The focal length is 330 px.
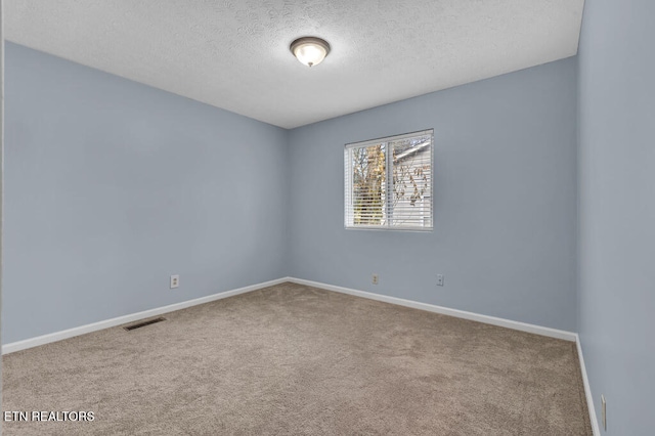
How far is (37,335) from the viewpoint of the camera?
2852 mm

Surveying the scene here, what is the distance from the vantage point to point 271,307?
3.96m

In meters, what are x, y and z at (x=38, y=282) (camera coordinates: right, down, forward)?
(-2.51, 0.56, 2.87)

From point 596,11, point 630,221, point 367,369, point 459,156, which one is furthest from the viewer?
point 459,156

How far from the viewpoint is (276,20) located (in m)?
2.45

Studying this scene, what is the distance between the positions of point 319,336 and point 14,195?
2841 millimetres

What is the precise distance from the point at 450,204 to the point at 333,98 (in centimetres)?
185

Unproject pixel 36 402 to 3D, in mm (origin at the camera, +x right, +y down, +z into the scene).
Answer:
(-1766, 1120, 2010)

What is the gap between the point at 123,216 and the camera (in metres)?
3.40

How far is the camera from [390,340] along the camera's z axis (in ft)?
9.76

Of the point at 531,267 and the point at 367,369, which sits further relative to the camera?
the point at 531,267

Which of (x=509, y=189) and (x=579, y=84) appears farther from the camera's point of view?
(x=509, y=189)

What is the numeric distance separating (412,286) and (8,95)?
13.8 ft

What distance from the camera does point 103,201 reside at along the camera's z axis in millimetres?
3256

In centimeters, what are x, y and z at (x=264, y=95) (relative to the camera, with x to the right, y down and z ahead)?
(-74, -144, 390)

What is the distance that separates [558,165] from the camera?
9.77 ft

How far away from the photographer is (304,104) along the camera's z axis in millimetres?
4215

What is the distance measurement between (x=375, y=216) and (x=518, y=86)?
2.10 m

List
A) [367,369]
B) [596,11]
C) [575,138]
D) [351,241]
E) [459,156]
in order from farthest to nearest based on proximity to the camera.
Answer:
[351,241] → [459,156] → [575,138] → [367,369] → [596,11]

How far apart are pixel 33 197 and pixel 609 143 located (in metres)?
3.99

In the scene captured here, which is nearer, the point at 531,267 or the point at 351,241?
the point at 531,267

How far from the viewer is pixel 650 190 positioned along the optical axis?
896mm

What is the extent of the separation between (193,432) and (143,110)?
3.19 metres
